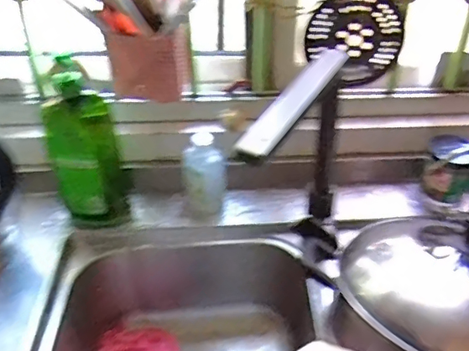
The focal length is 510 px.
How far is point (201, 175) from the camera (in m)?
0.82
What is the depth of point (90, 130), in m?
0.74
